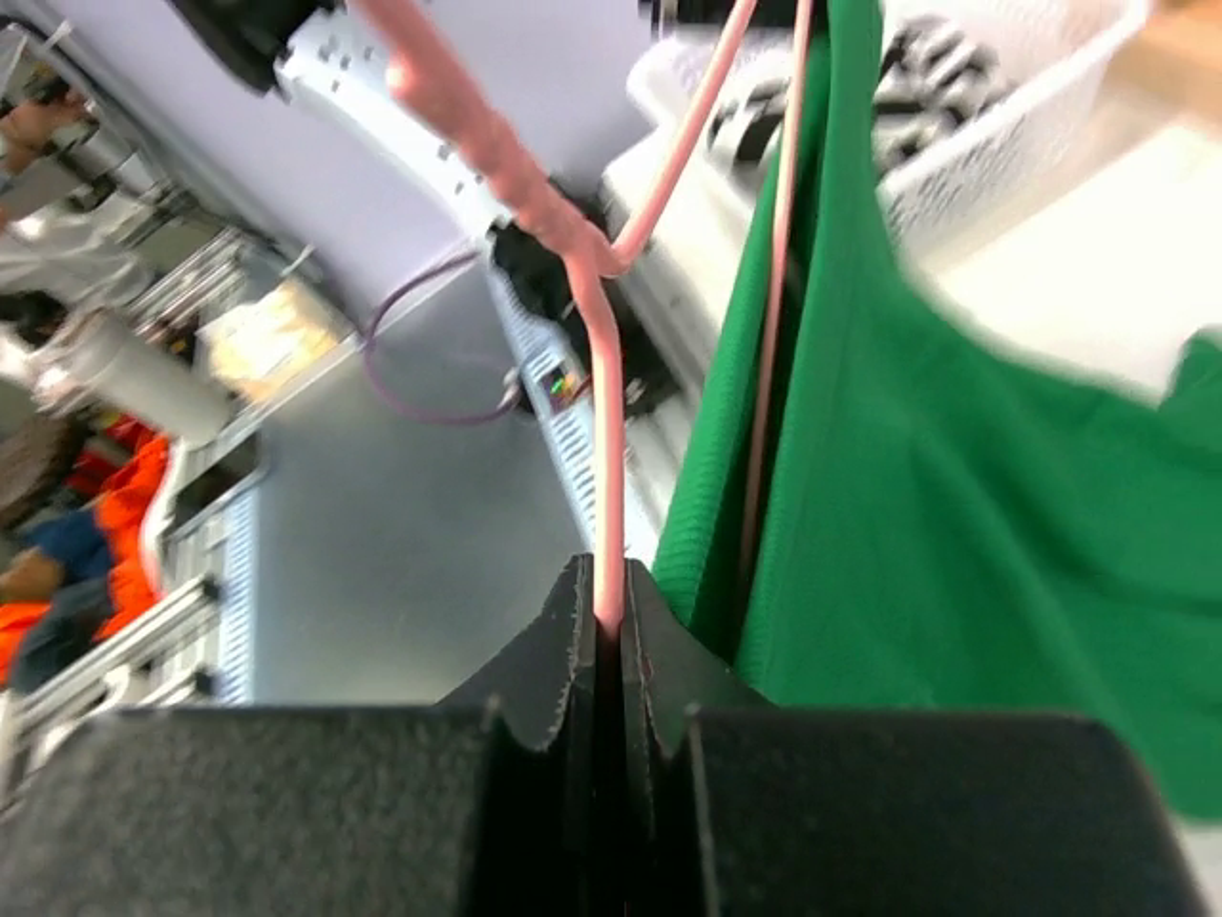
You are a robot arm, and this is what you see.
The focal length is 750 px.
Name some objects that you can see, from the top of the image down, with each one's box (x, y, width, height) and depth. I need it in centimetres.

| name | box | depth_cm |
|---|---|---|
| white plastic basket | [628, 0, 521, 245] | 50.5 |
| black and white cloth | [708, 17, 304, 166] | 51.0 |
| white bottle | [48, 309, 185, 138] | 81.9 |
| black smartphone | [174, 434, 89, 93] | 85.8 |
| orange cloth | [0, 436, 168, 248] | 106.1 |

